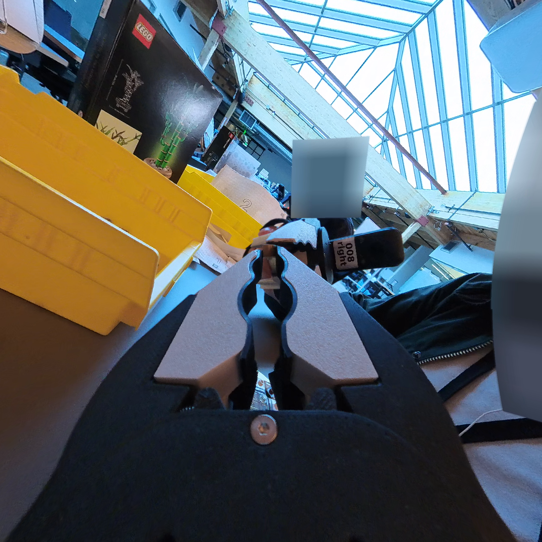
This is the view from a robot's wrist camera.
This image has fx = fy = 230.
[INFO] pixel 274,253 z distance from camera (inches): 6
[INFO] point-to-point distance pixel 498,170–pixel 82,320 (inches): 290
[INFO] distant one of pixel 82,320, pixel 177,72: pixel 177,72
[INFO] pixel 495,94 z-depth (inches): 165
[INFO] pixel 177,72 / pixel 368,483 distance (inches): 20
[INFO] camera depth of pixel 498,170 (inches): 196
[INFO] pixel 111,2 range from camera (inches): 12
